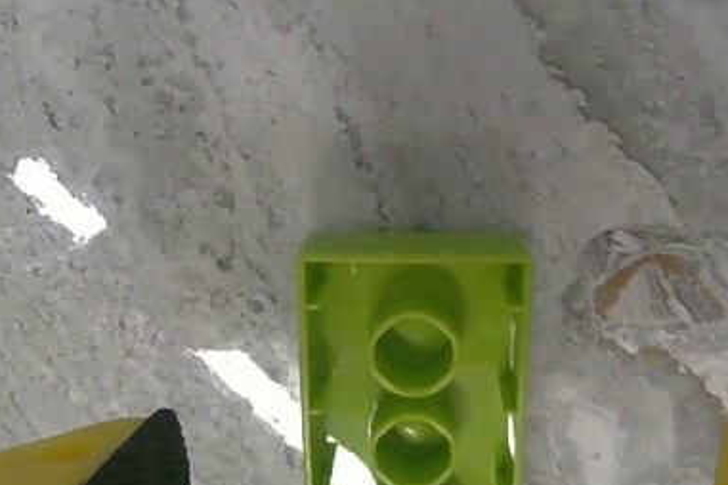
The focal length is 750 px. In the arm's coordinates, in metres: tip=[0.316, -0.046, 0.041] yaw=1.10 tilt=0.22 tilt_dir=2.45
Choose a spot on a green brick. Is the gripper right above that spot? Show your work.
Green brick: pixel (413, 316)
Going straight down, the gripper lands at: (438, 393)
Error right in the image ≈ -0.003 m
Error up in the image ≈ 0.013 m
Image right, in the arm's axes = (cos(yaw), sin(yaw)) = (cos(1.10), sin(1.10)) = (0.454, 0.891)
Image up, in the arm's axes = (-sin(yaw), cos(yaw)) = (-0.891, 0.454)
Move = error right × image right + error up × image up = -0.003 × (0.454, 0.891) + 0.013 × (-0.891, 0.454) = (-0.013, 0.003) m
New position = tip + move = (0.316, -0.046) + (-0.013, 0.003) = (0.303, -0.043) m
Length of the move = √((-0.013)² + 0.003²) = 0.013 m
Lined up (within 0.02 m)? 0.013 < 0.02, so yes
